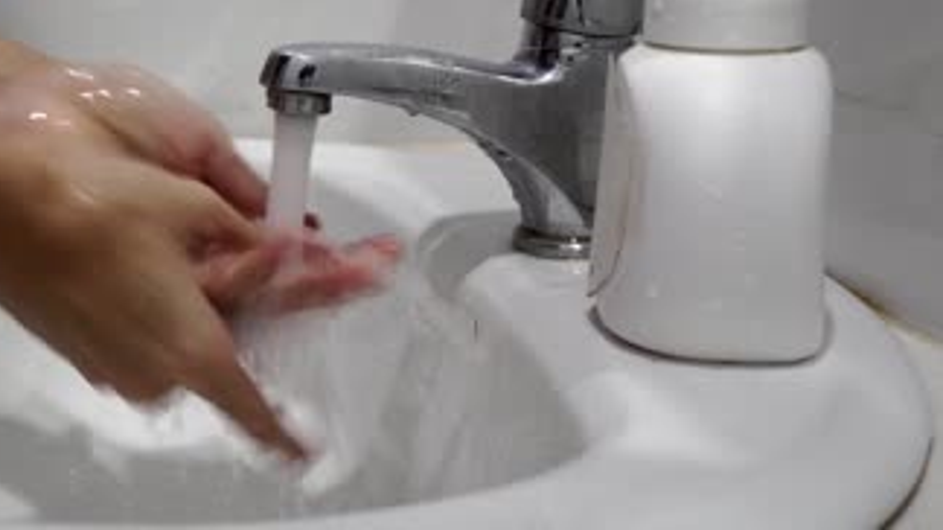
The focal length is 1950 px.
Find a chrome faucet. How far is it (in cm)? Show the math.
Pixel: (504, 94)
Edge pixels: (266, 65), (603, 91)
Apparent span = sqrt((603 - 266)^2 + (91 - 65)^2) = 338 px
True span: about 10.4 cm
Distance = focal length * true span / apparent span = 1950 * 10.4 / 338 = 60.0 cm
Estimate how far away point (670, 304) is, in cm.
51.8
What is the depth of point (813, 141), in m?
0.507
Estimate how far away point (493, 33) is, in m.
0.815
